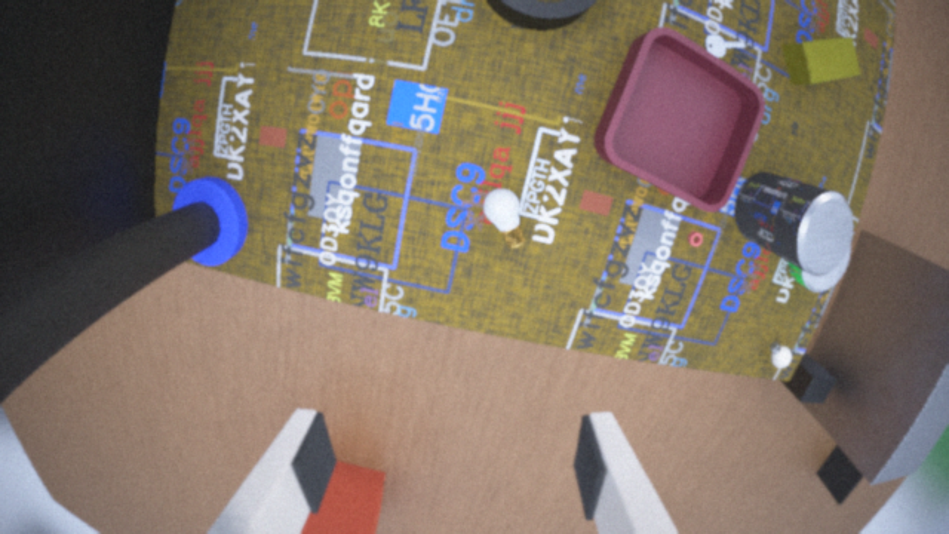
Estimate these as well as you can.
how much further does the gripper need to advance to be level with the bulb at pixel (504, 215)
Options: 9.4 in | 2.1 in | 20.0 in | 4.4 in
9.4 in

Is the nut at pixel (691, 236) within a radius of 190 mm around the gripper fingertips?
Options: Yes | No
No

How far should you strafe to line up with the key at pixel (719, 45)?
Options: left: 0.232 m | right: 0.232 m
right: 0.232 m

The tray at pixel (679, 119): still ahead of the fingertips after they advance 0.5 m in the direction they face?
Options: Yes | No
No

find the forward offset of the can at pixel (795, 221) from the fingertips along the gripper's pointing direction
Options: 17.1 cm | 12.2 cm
17.1 cm

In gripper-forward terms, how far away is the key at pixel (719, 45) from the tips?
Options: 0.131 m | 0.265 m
0.265 m

